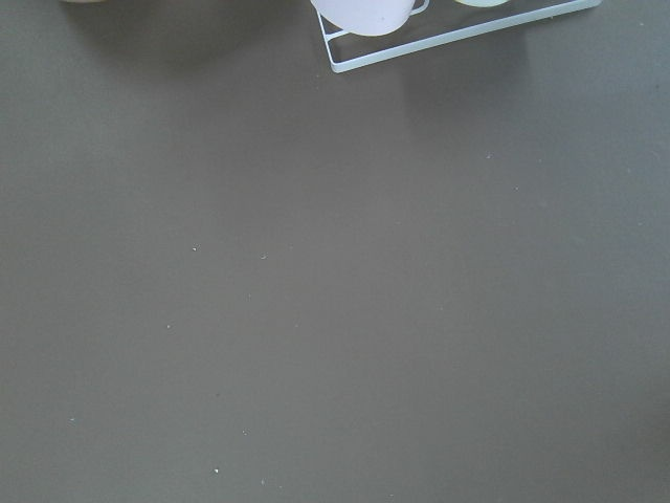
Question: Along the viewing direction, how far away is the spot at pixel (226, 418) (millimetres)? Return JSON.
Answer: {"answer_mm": 387}

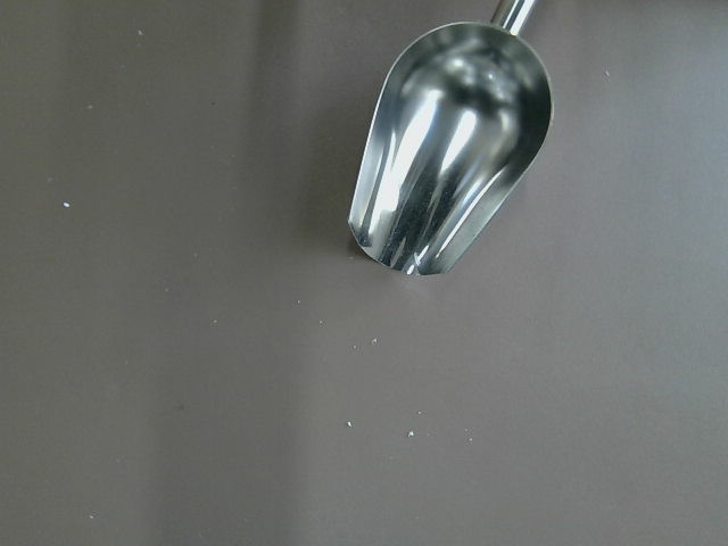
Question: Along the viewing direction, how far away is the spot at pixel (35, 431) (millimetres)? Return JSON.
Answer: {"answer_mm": 329}

